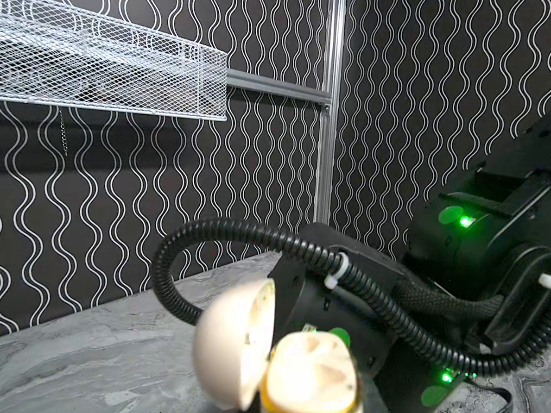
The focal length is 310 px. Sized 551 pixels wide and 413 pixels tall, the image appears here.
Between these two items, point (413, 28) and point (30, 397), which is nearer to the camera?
point (30, 397)

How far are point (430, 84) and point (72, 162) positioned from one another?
75.9 cm

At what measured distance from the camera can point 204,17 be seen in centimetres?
68.4

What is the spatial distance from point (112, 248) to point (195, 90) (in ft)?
1.044

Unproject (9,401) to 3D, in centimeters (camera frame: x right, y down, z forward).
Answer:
(-29.2, 20.5, 38.3)

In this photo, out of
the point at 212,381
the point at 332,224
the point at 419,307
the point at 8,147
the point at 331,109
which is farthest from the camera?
the point at 332,224

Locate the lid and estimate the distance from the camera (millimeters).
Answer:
(232,346), 70 millimeters

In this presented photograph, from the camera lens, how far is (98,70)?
0.463 m

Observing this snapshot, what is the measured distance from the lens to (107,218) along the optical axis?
24.07 inches

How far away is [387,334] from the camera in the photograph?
0.144 meters

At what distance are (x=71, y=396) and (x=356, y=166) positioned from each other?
795 millimetres

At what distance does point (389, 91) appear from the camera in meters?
0.820

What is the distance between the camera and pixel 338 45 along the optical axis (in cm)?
92.7

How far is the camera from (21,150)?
20.39 inches

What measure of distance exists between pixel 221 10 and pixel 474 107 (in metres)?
0.589

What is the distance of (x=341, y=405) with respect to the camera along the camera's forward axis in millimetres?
58

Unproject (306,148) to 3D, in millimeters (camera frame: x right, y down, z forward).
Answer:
(100, -166, 956)
